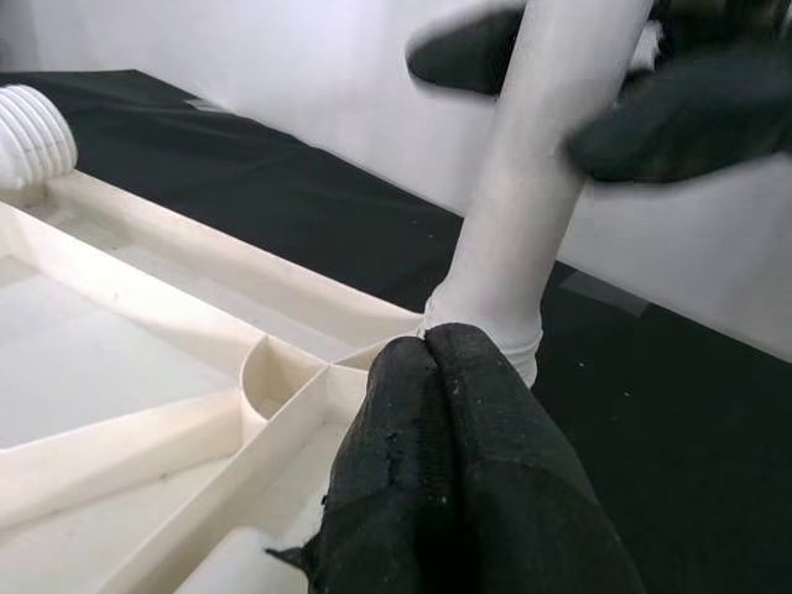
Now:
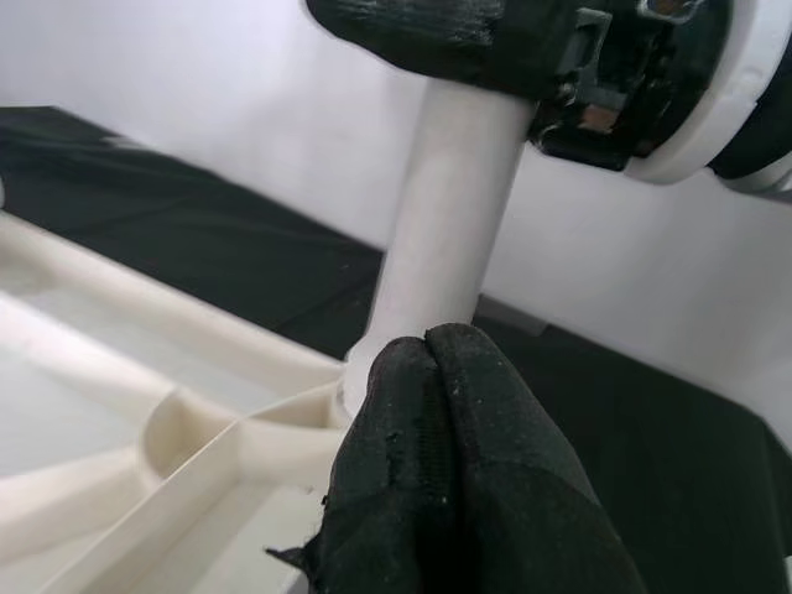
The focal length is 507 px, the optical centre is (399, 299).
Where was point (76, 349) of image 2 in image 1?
[161, 303]
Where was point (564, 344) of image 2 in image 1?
[664, 325]
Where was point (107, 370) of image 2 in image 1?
[191, 325]
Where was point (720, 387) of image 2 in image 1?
out of view
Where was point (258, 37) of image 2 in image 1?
out of view
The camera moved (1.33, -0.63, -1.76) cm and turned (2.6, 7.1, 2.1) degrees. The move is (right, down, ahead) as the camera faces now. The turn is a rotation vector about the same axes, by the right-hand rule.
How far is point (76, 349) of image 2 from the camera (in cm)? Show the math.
Match in image 1: (161, 303)
Lens distortion: small
Corrected for the turn = (161, 303) rotated by (-2.6, -7.1, -2.1) degrees = (79, 338)
Parallax in y = 338 - 349 = -11 px
Pixels from centre = 338 - 299 = 39 px
Depth = (focal length * move down - pixels from centre * move ahead) / parallax = (507 * (-0.63) - 39 * (-1.76)) / (-11) = (-319.41 - (-68.64)) / (-11) = -250.77 / (-11) = 22.8 cm
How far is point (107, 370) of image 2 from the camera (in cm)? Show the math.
Match in image 1: (191, 325)
Lens distortion: small
Corrected for the turn = (191, 325) rotated by (-2.6, -7.1, -2.1) degrees = (114, 360)
Parallax in y = 360 - 370 = -10 px
Pixels from centre = 360 - 299 = 61 px
Depth = (focal length * move down - pixels from centre * move ahead) / parallax = (507 * (-0.63) - 61 * (-1.76)) / (-10) = (-319.41 - (-107.36)) / (-10) = -212.05 / (-10) = 21.2 cm
